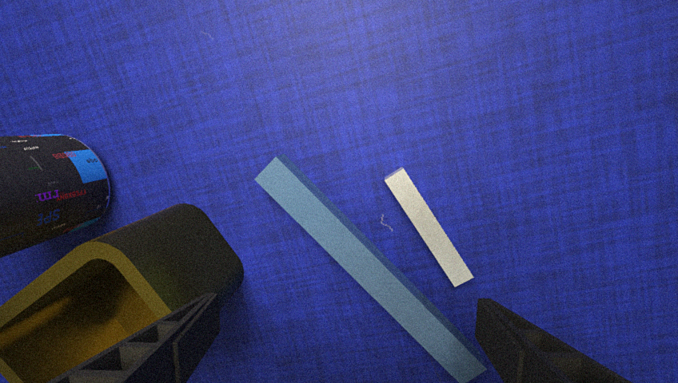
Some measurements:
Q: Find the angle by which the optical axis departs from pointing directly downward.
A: 15°
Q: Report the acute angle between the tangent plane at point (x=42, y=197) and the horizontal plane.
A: 90°
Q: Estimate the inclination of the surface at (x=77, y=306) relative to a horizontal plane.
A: 90°
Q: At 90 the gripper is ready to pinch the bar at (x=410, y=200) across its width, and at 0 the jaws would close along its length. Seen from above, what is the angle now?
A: 55°
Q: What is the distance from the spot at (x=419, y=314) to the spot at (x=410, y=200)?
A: 5.7 centimetres
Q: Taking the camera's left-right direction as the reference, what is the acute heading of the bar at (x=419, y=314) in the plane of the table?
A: 45°
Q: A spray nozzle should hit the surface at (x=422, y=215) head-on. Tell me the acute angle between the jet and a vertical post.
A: 0°
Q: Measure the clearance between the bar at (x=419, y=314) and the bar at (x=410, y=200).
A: 1.6 centimetres
